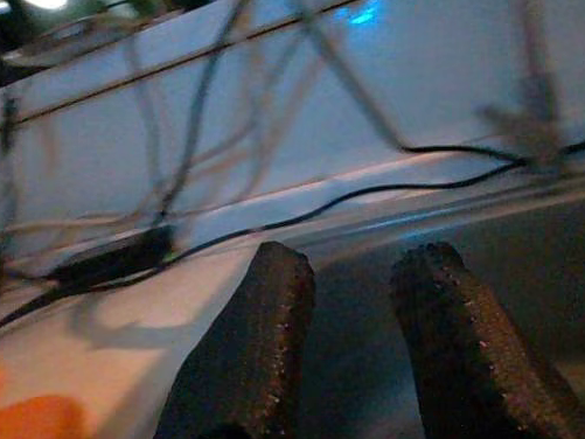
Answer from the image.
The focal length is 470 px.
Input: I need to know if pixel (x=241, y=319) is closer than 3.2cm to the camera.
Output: Nope.
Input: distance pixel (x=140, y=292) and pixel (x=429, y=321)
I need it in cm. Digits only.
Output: 43.6
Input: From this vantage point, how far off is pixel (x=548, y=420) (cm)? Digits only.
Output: 5.6
